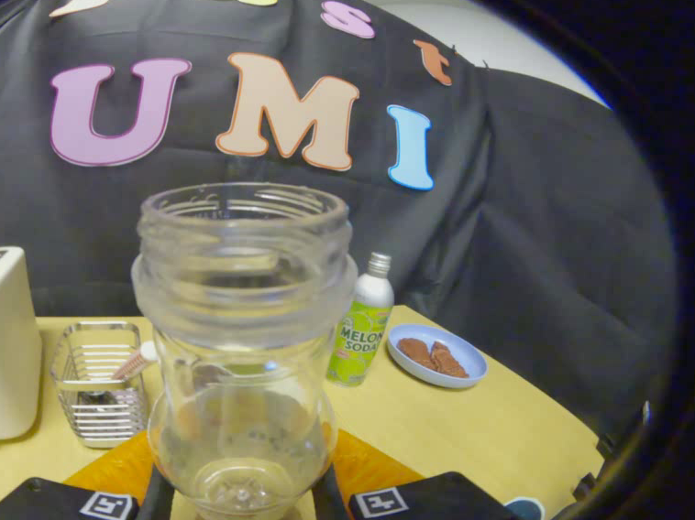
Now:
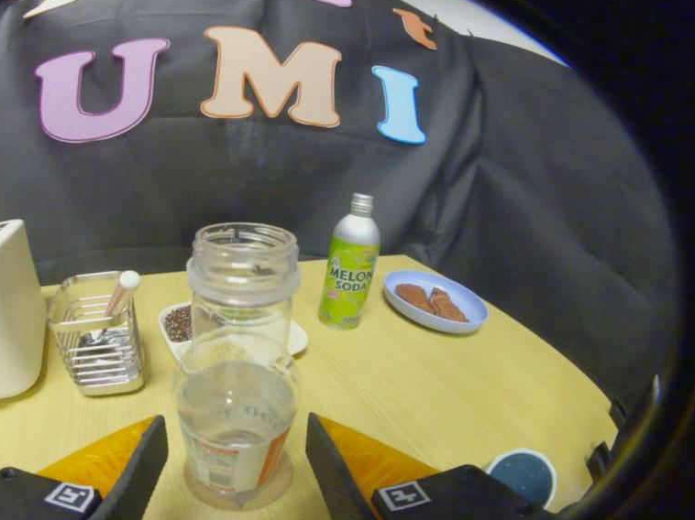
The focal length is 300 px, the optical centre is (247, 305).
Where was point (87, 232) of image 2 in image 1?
[88, 262]
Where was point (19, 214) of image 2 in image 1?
[21, 240]
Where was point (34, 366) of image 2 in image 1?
[30, 409]
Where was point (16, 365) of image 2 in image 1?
[12, 409]
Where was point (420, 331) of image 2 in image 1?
[422, 387]
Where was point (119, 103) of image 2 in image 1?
[133, 127]
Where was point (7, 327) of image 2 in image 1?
[4, 371]
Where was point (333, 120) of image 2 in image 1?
[345, 163]
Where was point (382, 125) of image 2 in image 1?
[393, 170]
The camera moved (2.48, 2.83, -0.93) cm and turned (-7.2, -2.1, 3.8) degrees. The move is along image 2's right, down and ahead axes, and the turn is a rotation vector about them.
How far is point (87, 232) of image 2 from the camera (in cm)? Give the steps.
Match in image 1: (88, 262)
Lens distortion: too large to triangulate
Depth by eye ~ 54.8 cm
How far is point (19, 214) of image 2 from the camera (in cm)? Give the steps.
Match in image 1: (21, 240)
Lens distortion: too large to triangulate
Depth by eye ~ 47.1 cm
